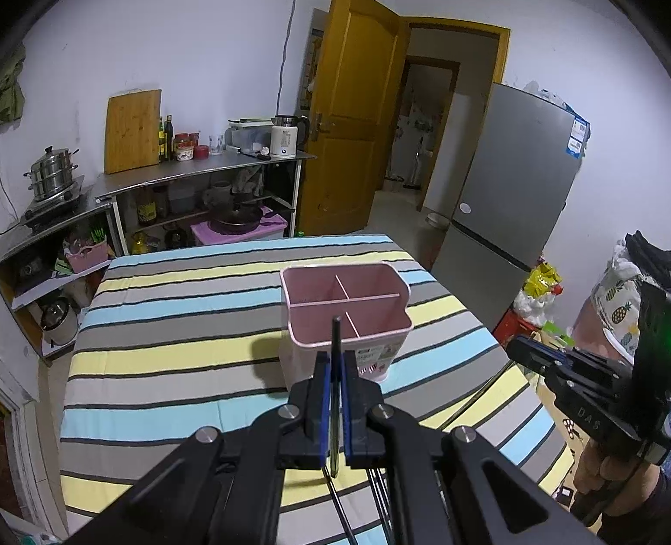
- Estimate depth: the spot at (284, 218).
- 1.65 meters.
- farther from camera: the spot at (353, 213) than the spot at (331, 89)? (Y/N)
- Y.
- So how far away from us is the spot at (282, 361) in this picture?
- 0.34 meters.
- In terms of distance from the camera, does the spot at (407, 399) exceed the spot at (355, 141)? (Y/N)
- N.
